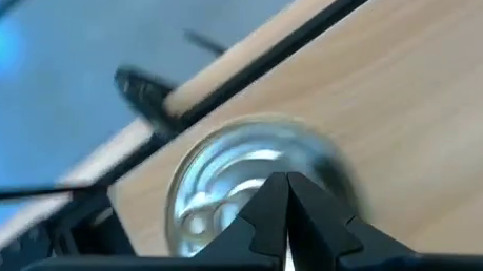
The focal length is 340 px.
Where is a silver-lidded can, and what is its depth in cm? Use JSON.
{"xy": [250, 174], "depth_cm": 17.7}
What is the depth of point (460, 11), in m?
0.162
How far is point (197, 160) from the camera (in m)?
0.186
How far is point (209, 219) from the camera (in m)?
0.176
